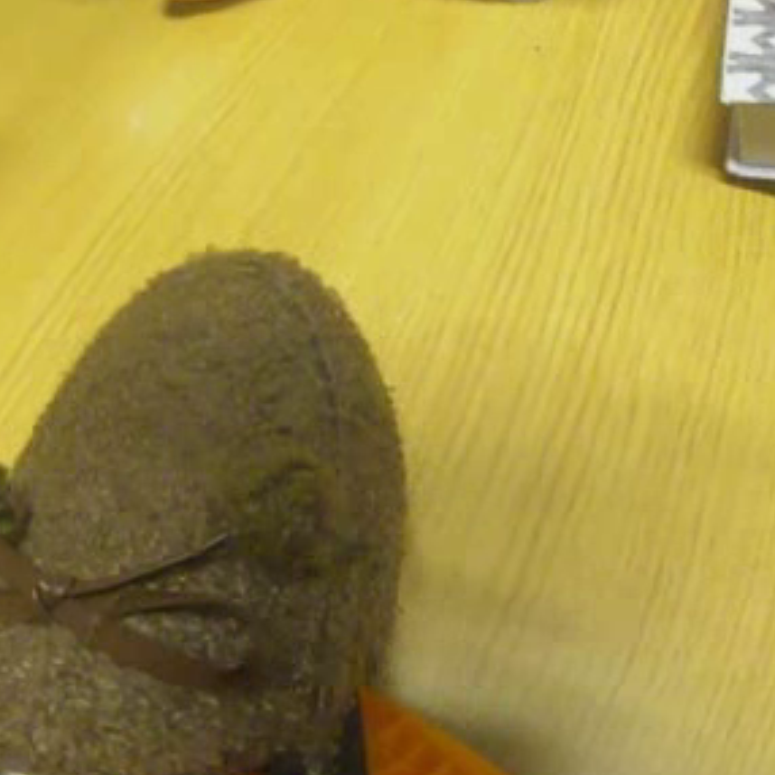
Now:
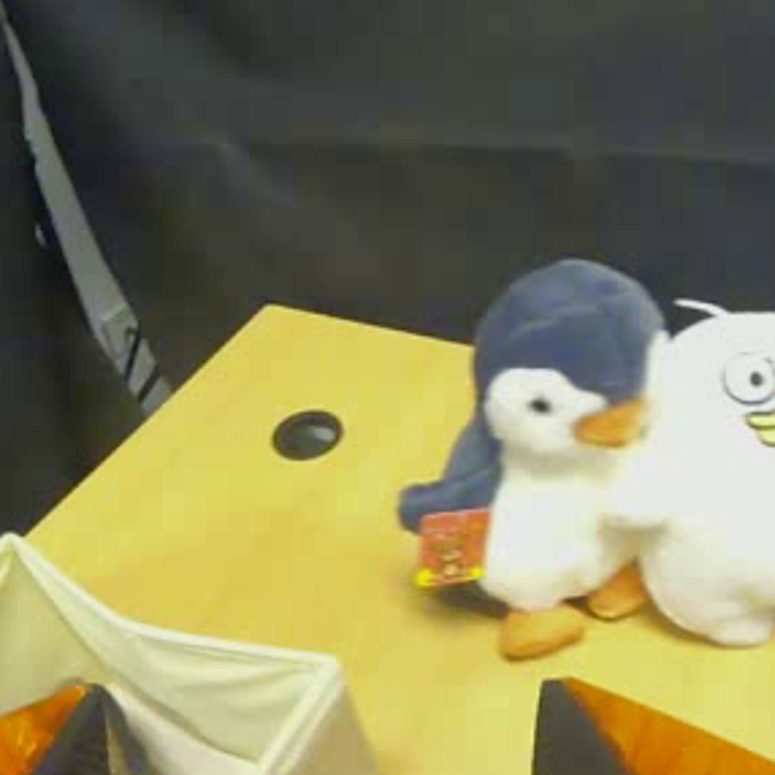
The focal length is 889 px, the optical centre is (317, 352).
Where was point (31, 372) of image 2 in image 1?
out of view
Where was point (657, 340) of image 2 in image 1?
out of view
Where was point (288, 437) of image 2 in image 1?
out of view
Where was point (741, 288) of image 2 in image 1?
out of view
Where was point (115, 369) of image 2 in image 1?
out of view
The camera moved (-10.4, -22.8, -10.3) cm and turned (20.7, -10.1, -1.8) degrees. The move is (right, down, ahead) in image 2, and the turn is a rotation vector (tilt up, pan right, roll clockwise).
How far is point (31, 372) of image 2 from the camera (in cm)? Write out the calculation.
Same point in image 1: out of view, so can't triangulate
Depth: about 109.7 cm
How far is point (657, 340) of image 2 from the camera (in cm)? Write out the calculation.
Same point in image 1: out of view, so can't triangulate
Depth: about 40.4 cm
